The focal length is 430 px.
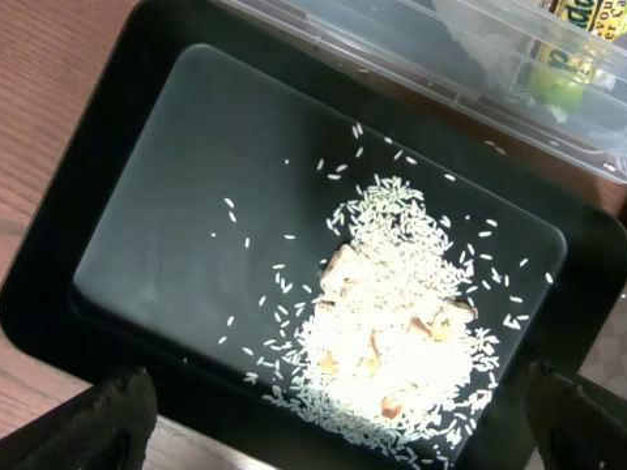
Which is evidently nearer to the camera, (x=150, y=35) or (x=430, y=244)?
(x=150, y=35)

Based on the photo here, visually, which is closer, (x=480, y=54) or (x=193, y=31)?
(x=480, y=54)

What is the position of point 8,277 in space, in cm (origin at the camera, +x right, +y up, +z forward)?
(-14.1, -2.0, 20.2)

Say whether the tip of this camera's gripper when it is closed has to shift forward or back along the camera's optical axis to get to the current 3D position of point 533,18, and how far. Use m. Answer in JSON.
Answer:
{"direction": "forward", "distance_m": 0.037}

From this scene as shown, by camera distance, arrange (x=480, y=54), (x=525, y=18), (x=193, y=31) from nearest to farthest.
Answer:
(x=525, y=18), (x=480, y=54), (x=193, y=31)

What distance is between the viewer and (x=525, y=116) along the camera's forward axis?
0.23 metres

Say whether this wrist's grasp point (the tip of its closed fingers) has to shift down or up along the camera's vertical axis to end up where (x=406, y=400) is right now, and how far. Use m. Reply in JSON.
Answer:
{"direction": "down", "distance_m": 0.062}

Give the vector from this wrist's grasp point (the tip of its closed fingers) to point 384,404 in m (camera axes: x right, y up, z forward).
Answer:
(0.037, -0.064, 0.148)

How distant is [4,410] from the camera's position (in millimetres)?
249

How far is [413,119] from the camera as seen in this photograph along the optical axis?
0.21m

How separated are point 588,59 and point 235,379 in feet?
0.74

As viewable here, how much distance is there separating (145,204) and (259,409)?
5.17 inches

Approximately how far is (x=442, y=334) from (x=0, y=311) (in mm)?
223

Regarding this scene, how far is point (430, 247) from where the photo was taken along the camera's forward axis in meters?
0.24

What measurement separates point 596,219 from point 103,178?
10.08 inches

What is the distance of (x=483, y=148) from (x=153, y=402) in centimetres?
17.7

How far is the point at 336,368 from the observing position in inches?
9.44

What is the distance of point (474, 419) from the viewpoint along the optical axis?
0.807 feet

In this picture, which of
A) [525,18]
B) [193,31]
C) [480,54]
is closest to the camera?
[525,18]

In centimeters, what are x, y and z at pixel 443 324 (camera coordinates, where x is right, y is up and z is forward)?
(7.5, -5.1, 23.9)

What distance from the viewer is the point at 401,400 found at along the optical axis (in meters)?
0.24

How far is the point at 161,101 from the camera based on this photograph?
0.23 m

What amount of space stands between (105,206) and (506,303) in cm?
23.3

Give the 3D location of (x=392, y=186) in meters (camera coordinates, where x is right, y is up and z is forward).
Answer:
(0.044, 0.027, 0.236)

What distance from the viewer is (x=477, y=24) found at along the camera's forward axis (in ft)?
0.51

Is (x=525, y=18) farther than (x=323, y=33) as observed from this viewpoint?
No

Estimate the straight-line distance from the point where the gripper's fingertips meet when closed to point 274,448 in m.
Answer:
0.15
